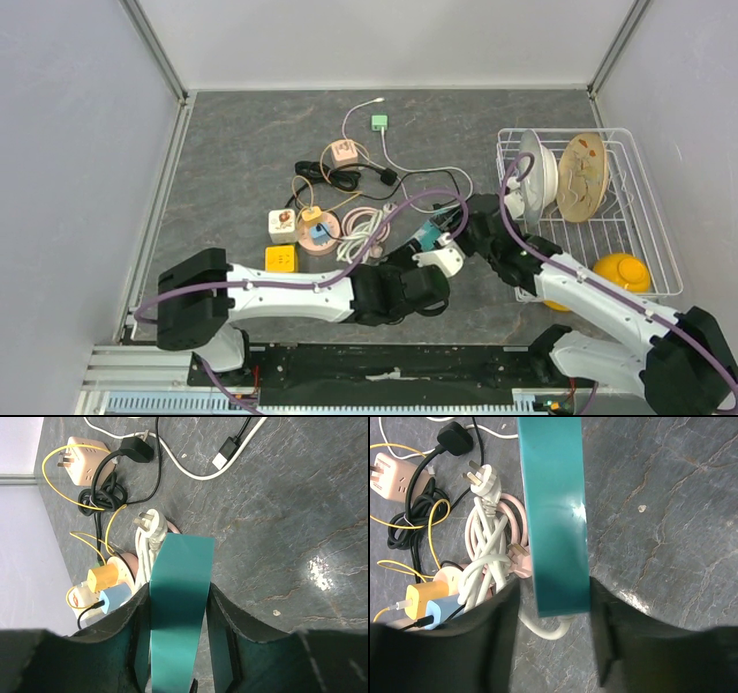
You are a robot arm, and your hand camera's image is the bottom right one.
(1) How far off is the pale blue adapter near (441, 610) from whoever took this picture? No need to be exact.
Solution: 256 mm
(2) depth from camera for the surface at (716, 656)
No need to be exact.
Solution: 34 mm
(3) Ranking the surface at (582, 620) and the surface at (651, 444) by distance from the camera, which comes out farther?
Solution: the surface at (582, 620)
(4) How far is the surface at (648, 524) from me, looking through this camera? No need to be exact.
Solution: 208 mm
